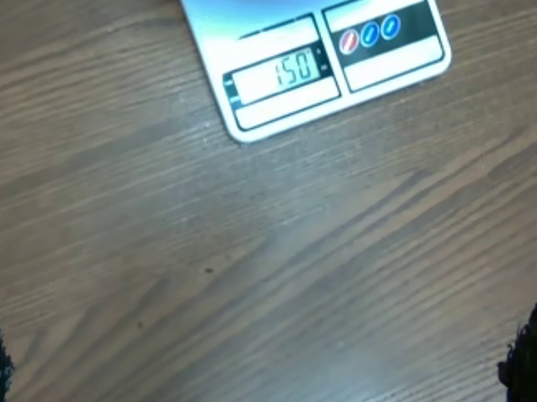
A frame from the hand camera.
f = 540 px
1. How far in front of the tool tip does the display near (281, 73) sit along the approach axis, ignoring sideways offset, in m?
0.254
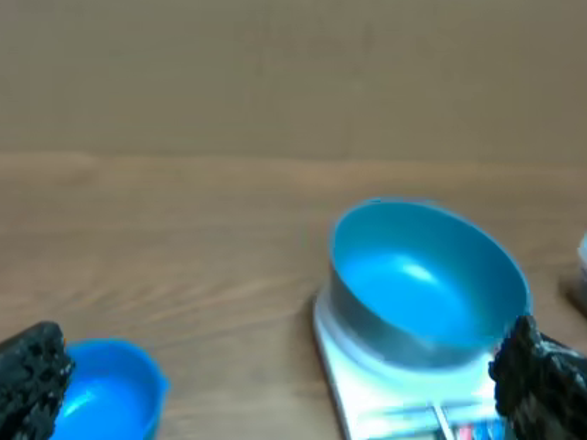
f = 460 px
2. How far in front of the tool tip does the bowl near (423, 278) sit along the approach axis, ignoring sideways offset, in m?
0.299
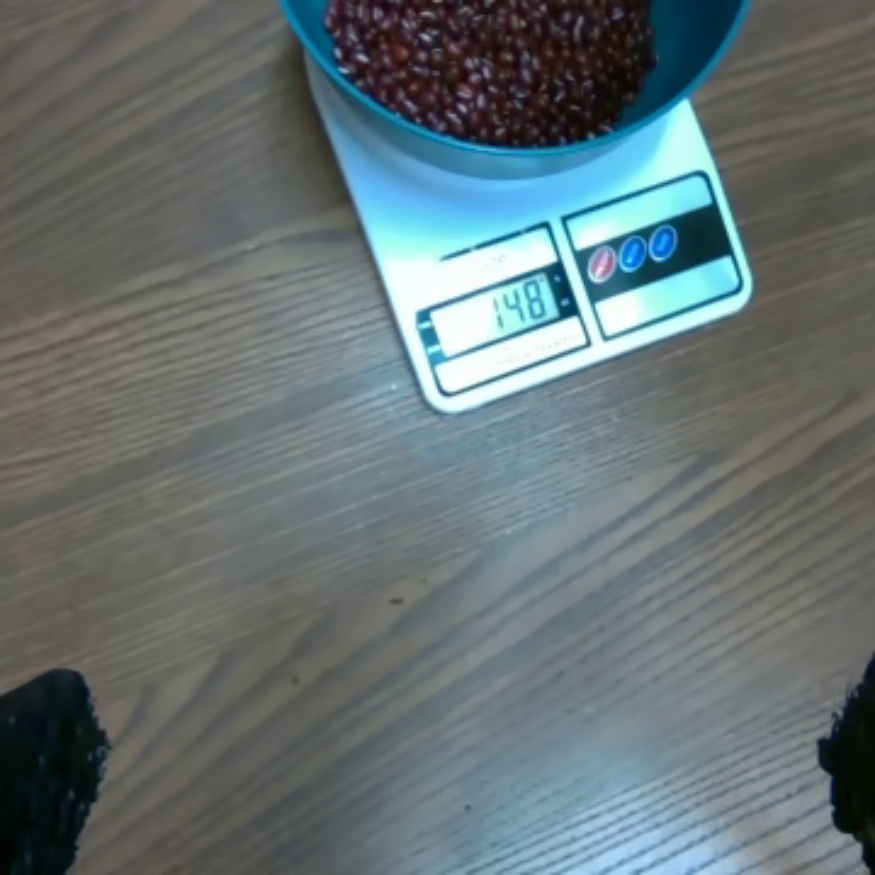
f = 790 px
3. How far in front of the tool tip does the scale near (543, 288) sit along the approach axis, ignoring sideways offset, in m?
0.259
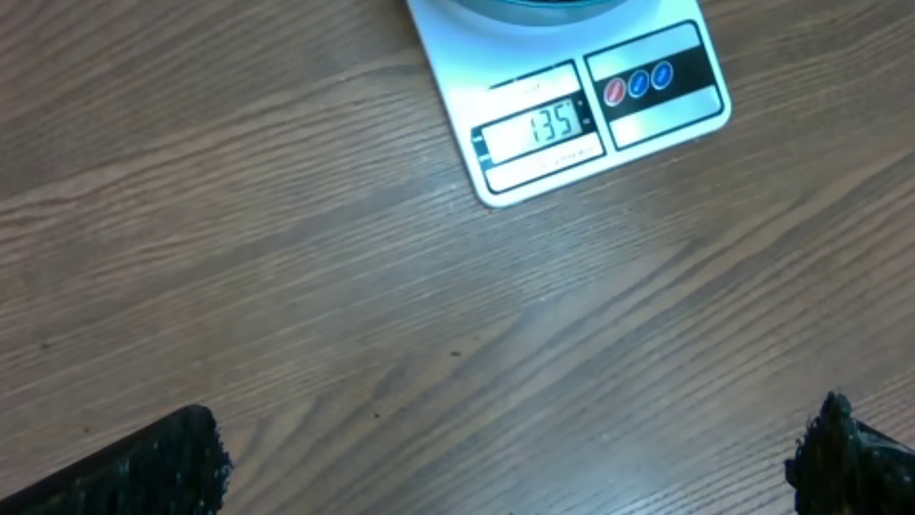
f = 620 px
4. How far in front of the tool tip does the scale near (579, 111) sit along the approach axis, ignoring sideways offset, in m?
0.261
